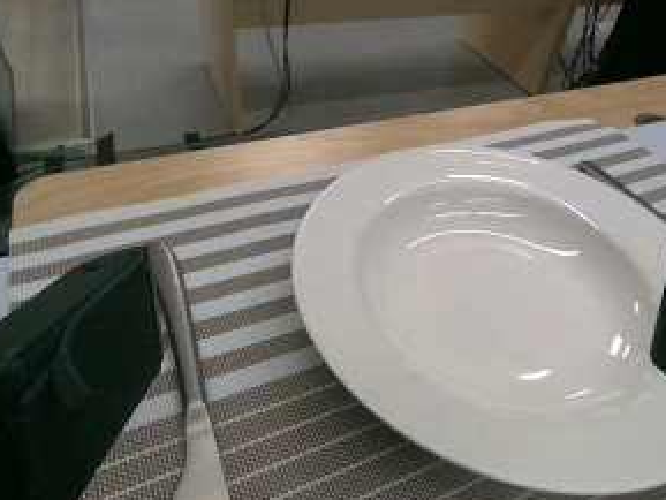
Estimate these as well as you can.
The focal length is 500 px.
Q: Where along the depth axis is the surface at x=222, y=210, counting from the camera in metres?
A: 0.3
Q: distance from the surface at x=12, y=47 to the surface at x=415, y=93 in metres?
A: 1.6
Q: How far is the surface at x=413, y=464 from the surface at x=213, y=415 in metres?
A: 0.1
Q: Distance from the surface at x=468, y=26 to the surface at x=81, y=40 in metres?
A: 1.7
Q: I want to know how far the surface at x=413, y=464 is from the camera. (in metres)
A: 0.2
